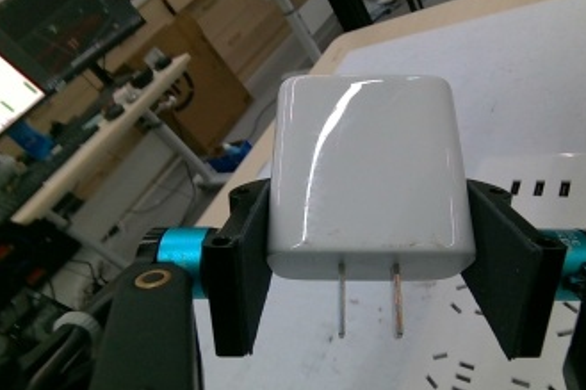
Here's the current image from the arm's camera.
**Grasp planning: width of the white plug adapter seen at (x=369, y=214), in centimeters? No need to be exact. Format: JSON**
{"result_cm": 5}

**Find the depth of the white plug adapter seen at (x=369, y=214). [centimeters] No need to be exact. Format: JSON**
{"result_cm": 9}

